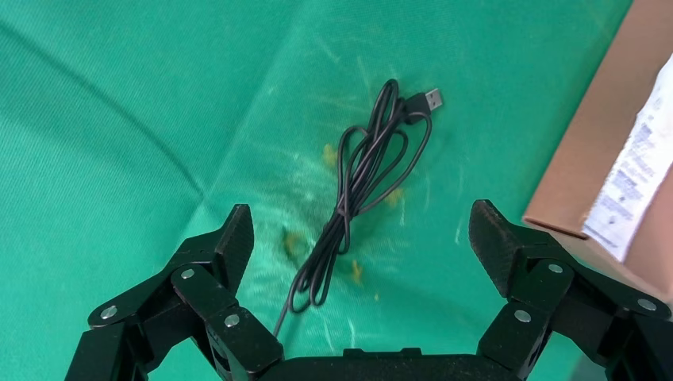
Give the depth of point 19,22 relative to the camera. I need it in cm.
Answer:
14.3
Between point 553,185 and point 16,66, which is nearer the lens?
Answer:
point 16,66
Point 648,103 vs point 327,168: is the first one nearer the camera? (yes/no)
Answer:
no
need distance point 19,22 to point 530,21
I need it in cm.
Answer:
30.1
